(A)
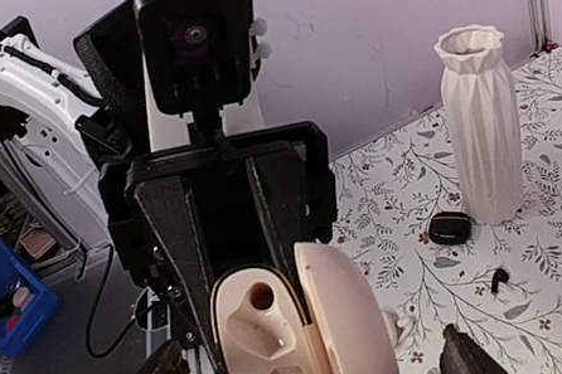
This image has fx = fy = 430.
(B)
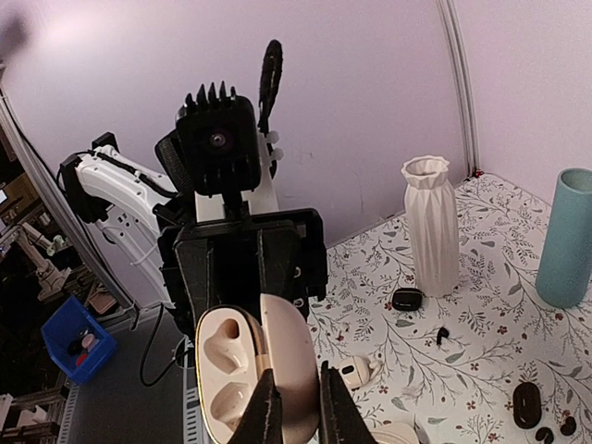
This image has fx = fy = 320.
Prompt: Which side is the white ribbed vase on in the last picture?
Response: Right.

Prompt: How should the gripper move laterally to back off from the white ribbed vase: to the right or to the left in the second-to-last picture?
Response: Left.

